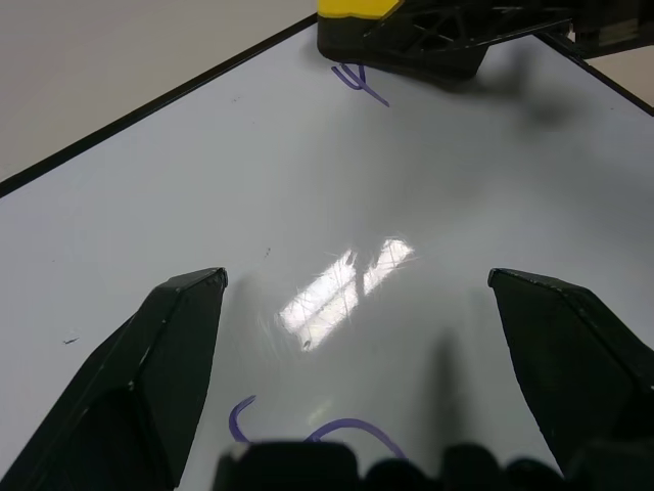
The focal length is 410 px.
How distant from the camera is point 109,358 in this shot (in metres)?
0.062

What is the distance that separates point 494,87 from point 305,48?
0.279 ft

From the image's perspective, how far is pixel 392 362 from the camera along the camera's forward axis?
0.115 m

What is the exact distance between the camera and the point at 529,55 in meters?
0.190

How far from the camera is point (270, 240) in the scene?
0.128 m

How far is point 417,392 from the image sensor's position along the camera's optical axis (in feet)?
0.369

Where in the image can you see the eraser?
(352, 9)

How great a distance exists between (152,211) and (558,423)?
0.120 meters

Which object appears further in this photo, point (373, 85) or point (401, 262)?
point (373, 85)

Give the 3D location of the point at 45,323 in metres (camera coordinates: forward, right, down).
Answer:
(0.106, -0.076, 0.020)

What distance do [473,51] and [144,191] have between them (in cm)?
12.4

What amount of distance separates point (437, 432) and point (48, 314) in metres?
0.110

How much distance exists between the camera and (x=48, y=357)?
0.337ft

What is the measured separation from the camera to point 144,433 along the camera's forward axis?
6.2cm

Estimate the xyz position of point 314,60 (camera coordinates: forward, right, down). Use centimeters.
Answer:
(17.2, -0.6, -8.0)

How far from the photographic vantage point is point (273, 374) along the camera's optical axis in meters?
0.110

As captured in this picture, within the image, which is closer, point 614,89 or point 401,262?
point 401,262

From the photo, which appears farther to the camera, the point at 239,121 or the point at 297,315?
the point at 239,121
